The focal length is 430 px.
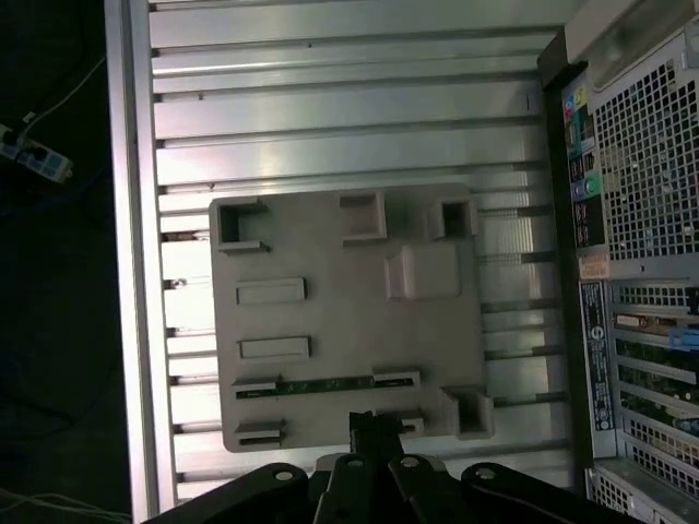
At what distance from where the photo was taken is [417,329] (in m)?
0.354

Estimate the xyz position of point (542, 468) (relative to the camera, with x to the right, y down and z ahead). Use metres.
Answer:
(0.163, 0.170, 0.361)

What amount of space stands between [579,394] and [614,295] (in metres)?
0.085

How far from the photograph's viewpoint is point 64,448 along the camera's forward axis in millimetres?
1142

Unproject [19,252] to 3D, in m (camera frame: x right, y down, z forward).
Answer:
(-0.889, -0.040, 1.149)

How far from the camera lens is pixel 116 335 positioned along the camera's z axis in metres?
1.153

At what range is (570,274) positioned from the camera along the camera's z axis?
348mm

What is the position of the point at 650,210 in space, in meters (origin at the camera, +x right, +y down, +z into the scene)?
(0.187, -0.035, 0.265)

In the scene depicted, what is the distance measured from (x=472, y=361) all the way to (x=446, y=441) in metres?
0.071

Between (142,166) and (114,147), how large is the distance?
2.9 centimetres

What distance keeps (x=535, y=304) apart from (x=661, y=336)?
3.76 inches

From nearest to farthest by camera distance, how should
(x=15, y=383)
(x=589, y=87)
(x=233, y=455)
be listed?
(x=589, y=87) < (x=233, y=455) < (x=15, y=383)

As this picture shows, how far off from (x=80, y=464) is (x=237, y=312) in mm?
1126

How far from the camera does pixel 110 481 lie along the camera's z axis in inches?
45.03

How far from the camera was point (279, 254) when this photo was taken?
1.159 ft

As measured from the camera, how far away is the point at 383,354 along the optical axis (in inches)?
13.86

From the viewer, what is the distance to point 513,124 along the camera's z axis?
371 mm

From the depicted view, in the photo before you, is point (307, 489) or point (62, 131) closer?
point (307, 489)

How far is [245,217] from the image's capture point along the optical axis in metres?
0.355

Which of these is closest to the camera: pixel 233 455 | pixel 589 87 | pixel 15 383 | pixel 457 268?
pixel 457 268

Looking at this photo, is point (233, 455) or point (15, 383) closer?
point (233, 455)

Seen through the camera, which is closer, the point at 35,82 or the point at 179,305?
the point at 179,305

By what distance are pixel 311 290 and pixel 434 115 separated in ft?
0.598
